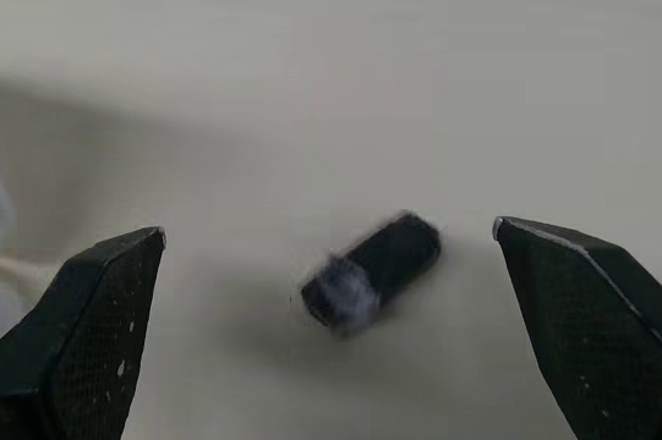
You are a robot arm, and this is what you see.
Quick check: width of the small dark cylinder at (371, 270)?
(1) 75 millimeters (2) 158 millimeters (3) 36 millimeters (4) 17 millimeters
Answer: 4
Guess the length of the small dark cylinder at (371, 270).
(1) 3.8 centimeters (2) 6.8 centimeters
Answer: 1
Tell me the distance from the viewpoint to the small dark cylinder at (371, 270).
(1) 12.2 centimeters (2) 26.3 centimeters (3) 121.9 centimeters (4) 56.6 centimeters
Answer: 1
